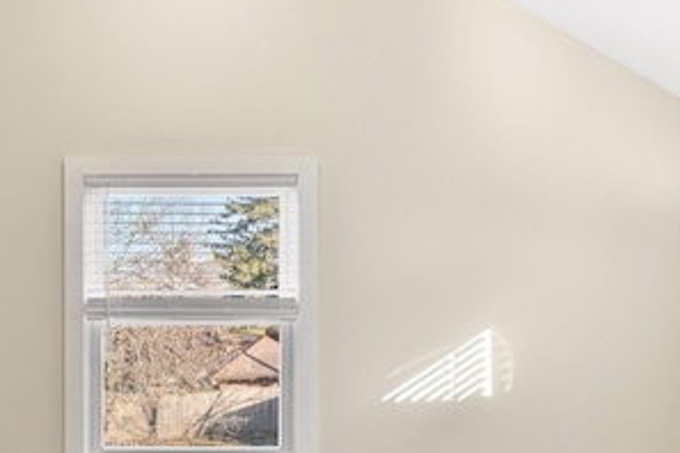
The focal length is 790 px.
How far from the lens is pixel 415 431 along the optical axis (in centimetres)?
368

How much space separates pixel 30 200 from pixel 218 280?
3.11 ft

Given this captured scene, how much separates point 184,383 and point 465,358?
132 centimetres

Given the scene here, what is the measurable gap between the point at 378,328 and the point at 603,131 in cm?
138

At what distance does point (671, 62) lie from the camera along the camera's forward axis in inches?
151

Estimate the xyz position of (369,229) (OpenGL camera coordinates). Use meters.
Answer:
(0.12, -0.02, -3.73)

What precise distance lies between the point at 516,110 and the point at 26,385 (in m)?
2.60

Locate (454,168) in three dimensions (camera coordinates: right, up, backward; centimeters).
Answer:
(51, 26, -383)

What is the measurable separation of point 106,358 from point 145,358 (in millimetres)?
184

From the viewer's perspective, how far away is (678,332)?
395 centimetres

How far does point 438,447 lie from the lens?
369cm

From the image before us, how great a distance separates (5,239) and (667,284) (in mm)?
3068

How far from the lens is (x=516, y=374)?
379cm

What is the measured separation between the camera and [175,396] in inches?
142

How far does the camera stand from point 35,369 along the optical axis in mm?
3399

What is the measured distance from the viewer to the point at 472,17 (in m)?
3.92

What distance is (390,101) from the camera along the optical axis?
150 inches

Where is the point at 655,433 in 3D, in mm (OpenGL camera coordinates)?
(1433, -972, -3880)
